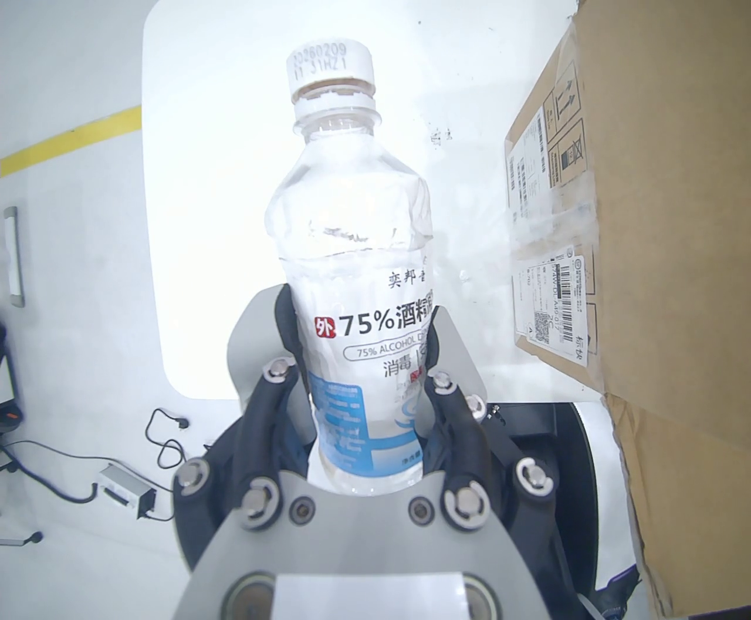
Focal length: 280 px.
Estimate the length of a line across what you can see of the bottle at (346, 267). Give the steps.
Actual span: about 5.2 cm
Edges: (288, 282), (426, 249)
Span in the image = sqrt((426 - 288)^2 + (282 - 249)^2) = 142 px
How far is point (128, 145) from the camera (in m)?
1.043
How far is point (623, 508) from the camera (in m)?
0.562
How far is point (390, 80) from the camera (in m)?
0.318
